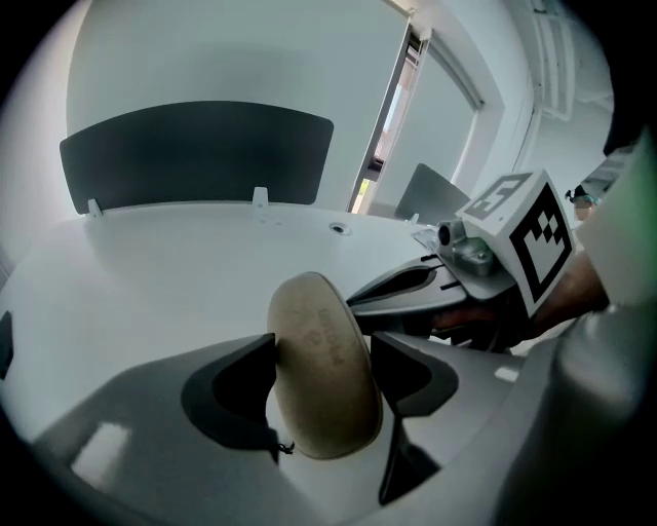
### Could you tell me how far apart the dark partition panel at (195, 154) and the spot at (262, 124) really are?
17 centimetres or so.

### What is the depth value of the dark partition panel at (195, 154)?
I'd say 24 centimetres.

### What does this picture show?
It shows a gripper holding an oblong tan object over a white table, with a second gripper device and a person's hand to the right.

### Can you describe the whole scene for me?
A gripper with dark jaw pads holds a rounded tan object above a white table. Behind it stand a dark grey partition panel and a pale wall with a narrow opening. On the right, a hand is near another gripper device that carries a white cube with black-and-white marker patterns.

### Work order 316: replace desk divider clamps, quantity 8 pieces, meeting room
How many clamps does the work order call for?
8 pieces

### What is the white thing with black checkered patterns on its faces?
A marker cube

